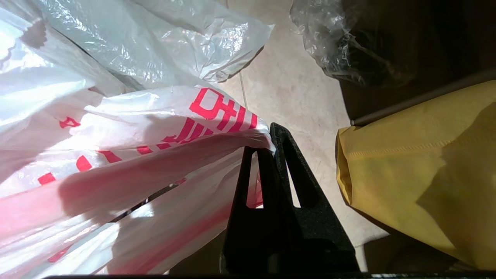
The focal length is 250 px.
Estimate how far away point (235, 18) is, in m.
0.399
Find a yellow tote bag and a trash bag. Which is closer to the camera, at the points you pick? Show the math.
Yellow tote bag: at (417, 158), depth ≈ 35.7 cm
Trash bag: at (359, 32), depth ≈ 46.7 cm
Depths: 35.7 < 46.7
Closer to the camera: yellow tote bag
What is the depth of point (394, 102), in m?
0.470
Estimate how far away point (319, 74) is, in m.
0.527
